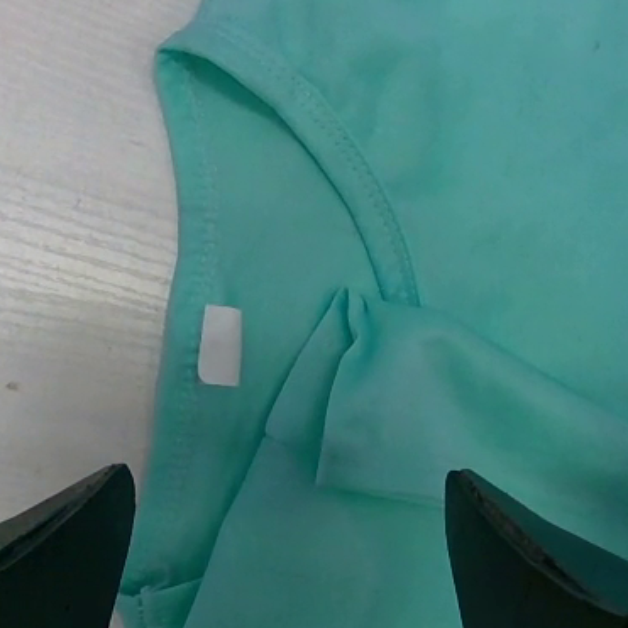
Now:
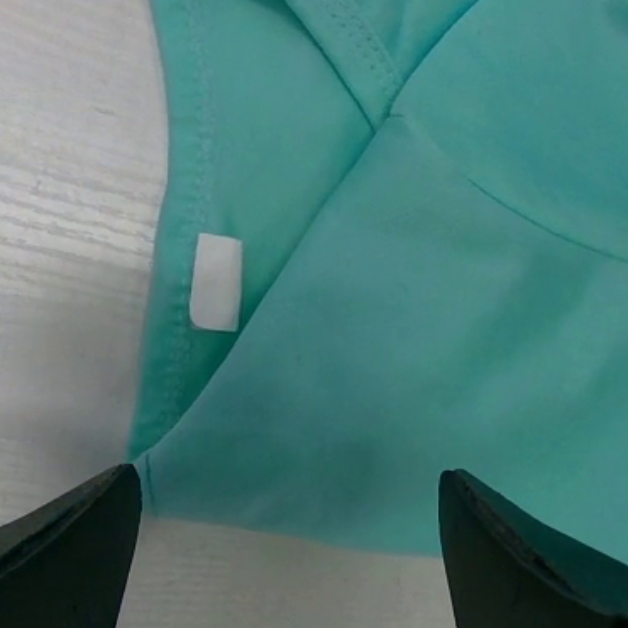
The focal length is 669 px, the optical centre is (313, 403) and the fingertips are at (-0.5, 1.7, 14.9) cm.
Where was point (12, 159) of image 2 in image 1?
[57, 181]
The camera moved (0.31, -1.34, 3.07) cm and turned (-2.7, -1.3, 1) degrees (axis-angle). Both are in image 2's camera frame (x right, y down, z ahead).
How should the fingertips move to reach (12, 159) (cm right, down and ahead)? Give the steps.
Same point in image 1: (57, 181)
Lens distortion: small
With the camera's turn undone = (57, 181) rotated by (2.7, 1.3, -1) degrees = (66, 152)
Disparity in x = 66 − 12 = 54 px
Pixels from centre = 66 − 313 = -247 px
Depth = (focal length × move right − pixels from centre × move ahead) ÷ disparity = (669 × 0.31 − (-247) × 3.07) ÷ 54 = (207.39 − (-758.29)) ÷ 54 = 965.68 ÷ 54 = 17.9 cm
Right of the camera = (x − centre x) × depth ÷ focal length = (12 − 313) × 17.9 ÷ 669 = -8.1 cm
Down from the camera = (y − centre y) × depth ÷ focal length = (159 − 403) × 17.9 ÷ 669 = -6.5 cm
Offset = (right, down, depth) − fingertips = (-8.1, -6.5, 17.9) − (-0.5, 1.7, 14.9) = (-7.6, -8.2, 3.0) cm
Is that point where the fingertips would close? no
